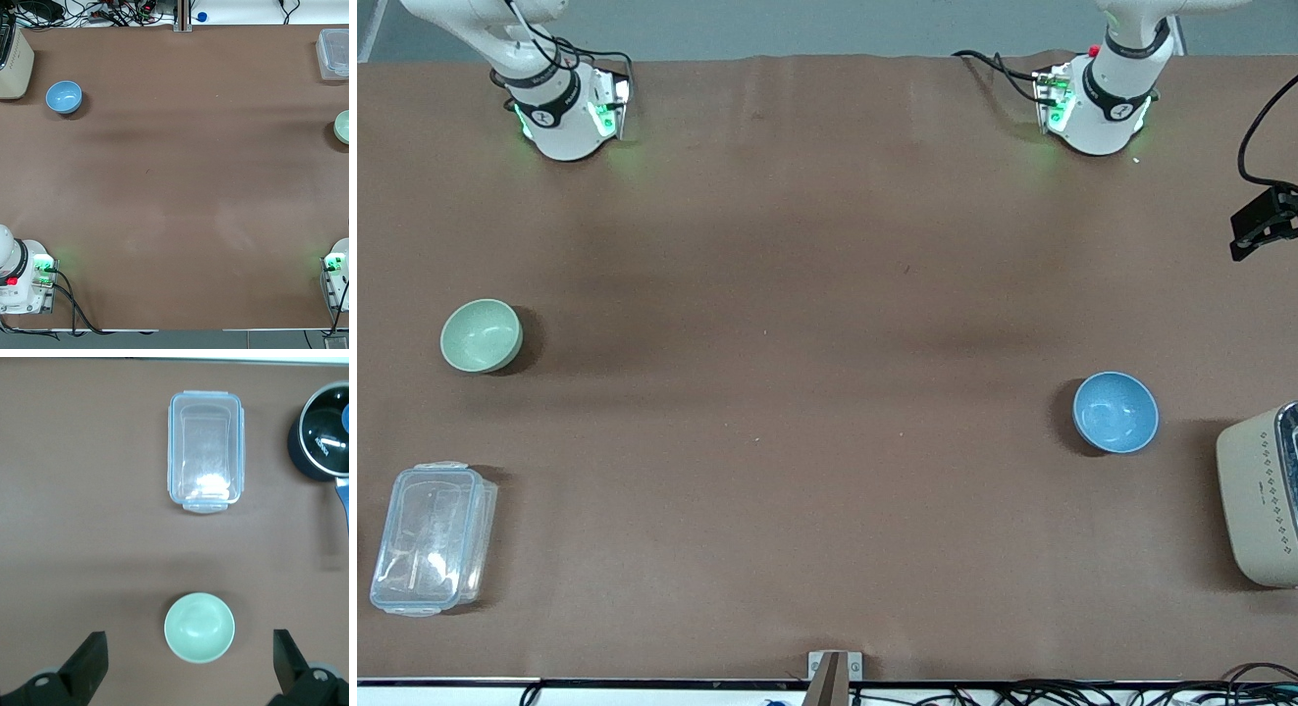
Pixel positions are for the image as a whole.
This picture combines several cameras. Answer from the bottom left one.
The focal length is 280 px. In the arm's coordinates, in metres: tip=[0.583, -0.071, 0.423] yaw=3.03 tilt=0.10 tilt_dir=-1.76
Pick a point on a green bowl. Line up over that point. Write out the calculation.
Green bowl: pixel (199, 627)
Spot straight below the gripper: (200, 558)
Gap right in the image ≈ -0.003 m
Gap up in the image ≈ -0.144 m
Image right, in the arm's axes = (cos(yaw), sin(yaw)) = (cos(3.03), sin(3.03)) = (-0.994, 0.111)
Image up, in the arm's axes = (-sin(yaw), cos(yaw)) = (-0.111, -0.994)
Move = gap right * image right + gap up * image up = -0.003 * (-0.994, 0.111) + (-0.144) * (-0.111, -0.994) = (0.019, 0.143) m
New position = tip + move = (0.583, -0.071) + (0.019, 0.143) = (0.602, 0.072) m
Length of the move = sqrt(0.019^2 + 0.143^2) = 0.144 m
Lined up before the move (within 0.02 m)? 0.144 >= 0.02, so no
